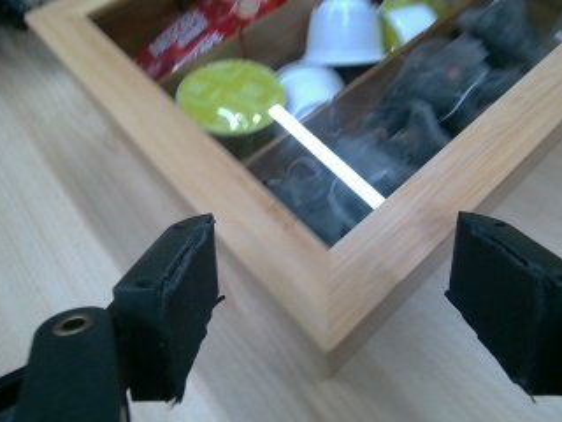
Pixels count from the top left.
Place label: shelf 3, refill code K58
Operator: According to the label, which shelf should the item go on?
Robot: The item should go on shelf 3.
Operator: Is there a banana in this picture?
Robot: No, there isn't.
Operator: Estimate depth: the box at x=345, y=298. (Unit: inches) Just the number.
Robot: 4.6
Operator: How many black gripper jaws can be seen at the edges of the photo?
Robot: There are two black gripper jaws.
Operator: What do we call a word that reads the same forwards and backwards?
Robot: It is called a palindrome.
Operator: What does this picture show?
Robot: It shows a light wooden box with a clear top on a pale wooden surface, holding small items such as a green-topped pod and a red packet, with black gripper jaws in front.
